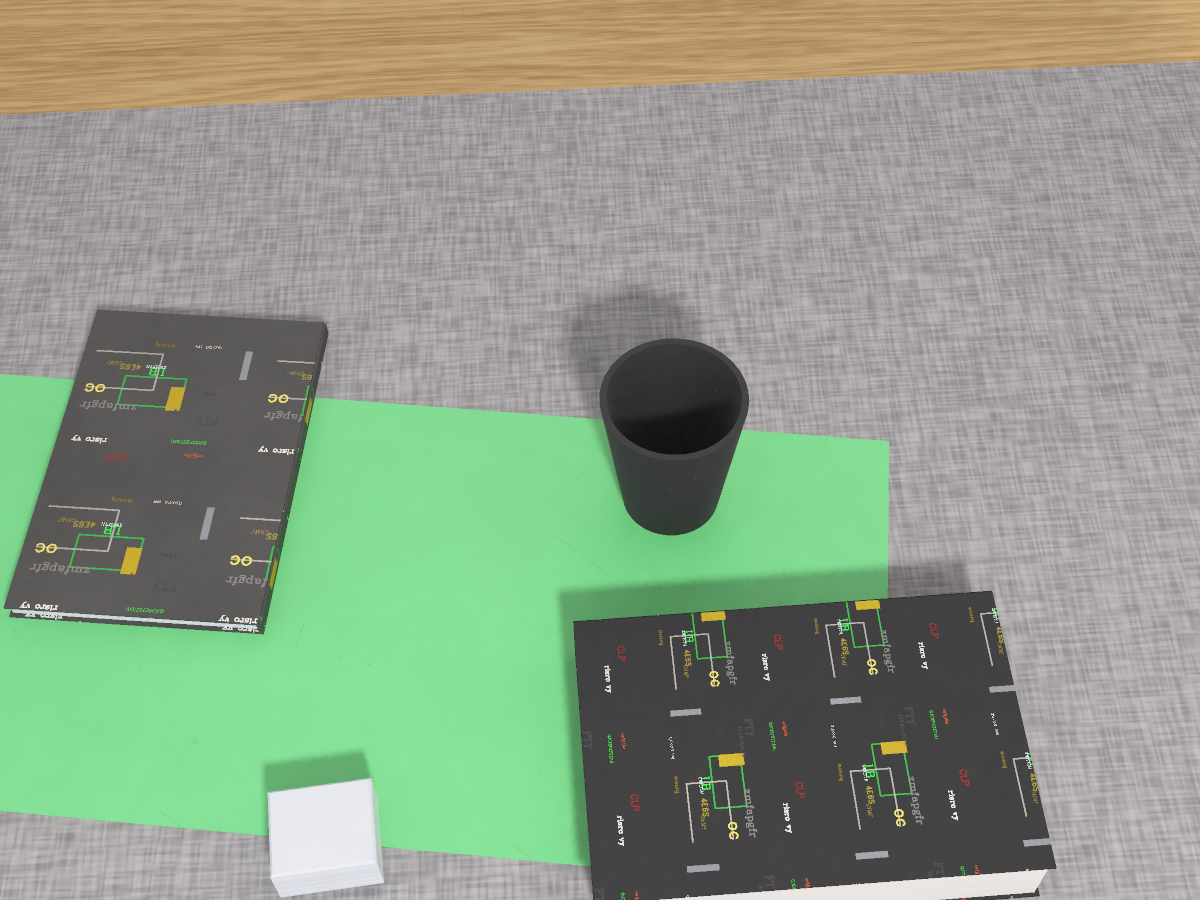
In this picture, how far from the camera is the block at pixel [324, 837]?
67.9 cm
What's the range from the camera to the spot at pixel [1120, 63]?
220.8 cm
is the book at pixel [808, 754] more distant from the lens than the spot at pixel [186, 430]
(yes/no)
No
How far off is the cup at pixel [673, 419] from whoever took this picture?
78.6 cm
